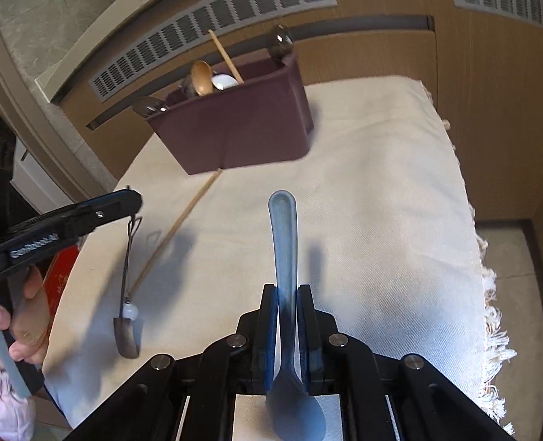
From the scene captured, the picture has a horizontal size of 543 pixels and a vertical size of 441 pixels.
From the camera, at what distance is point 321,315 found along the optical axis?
9.4 cm

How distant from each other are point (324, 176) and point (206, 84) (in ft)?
0.610

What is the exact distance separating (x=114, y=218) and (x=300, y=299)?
0.147 meters

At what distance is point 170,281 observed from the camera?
8.87 inches

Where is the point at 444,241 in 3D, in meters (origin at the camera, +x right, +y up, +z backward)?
(0.125, -0.015, -0.150)

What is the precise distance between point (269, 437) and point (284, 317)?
94mm

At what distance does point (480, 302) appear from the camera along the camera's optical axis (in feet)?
0.383

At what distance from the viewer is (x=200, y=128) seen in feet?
0.848

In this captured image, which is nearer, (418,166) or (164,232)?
(418,166)

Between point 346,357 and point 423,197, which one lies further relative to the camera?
point 423,197

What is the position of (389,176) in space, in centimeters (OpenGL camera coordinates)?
(10.6, 4.0, -20.4)

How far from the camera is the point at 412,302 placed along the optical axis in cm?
13.5

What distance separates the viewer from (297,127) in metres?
0.244

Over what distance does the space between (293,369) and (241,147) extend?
0.232m

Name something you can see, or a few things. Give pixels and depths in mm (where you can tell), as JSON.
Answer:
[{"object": "small metal scoop", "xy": [128, 336], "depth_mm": 189}, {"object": "blue-grey plastic spoon", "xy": [284, 236]}]

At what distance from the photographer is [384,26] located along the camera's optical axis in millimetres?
275

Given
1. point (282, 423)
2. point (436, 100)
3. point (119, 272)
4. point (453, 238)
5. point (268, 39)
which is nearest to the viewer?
point (282, 423)

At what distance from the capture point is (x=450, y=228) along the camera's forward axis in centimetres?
15.4
